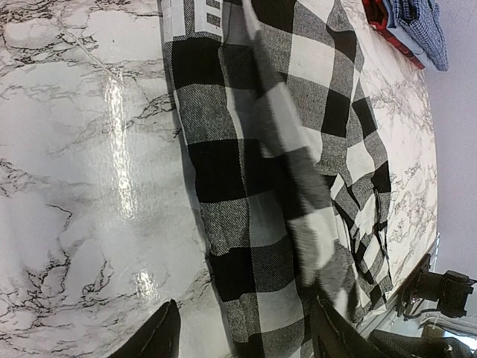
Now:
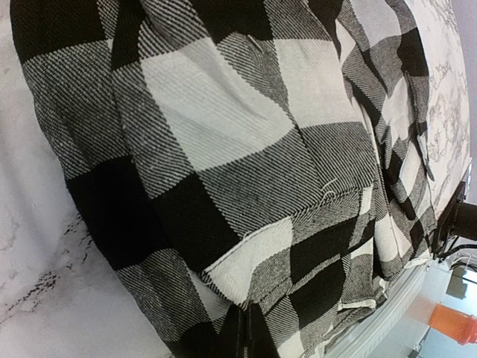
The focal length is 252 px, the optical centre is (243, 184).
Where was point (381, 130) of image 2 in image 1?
[353, 231]
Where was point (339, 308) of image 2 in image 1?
hidden
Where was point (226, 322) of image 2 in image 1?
on the gripper
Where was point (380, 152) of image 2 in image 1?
[352, 244]
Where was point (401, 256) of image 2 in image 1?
[362, 306]
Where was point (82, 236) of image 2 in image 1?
[202, 283]
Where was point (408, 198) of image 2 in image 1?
[368, 270]
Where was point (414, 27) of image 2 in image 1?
[385, 160]
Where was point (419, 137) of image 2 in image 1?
[379, 232]
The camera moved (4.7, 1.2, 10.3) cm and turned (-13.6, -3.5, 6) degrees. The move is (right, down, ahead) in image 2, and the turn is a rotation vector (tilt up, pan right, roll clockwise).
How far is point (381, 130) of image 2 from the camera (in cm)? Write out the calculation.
Same point in image 1: (353, 231)
Lens distortion: too large to triangulate
Estimated depth ≈ 13.6 cm
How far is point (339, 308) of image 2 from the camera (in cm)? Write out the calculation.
Same point in image 1: hidden, so can't triangulate
Estimated depth ≈ 14.8 cm
